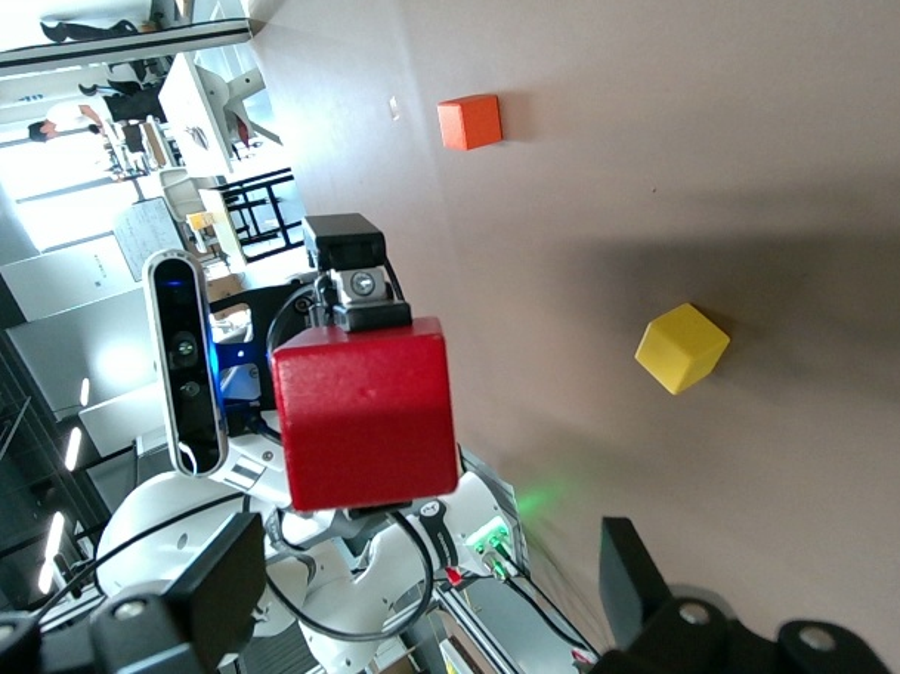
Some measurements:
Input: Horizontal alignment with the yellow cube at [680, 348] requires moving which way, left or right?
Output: Relative to the end effector, the yellow cube at [680, 348] falls on the right.
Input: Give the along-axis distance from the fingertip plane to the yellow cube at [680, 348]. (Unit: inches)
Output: To be level with the yellow cube at [680, 348], the gripper must still advance 11.2 in.
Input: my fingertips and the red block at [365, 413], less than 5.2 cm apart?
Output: yes
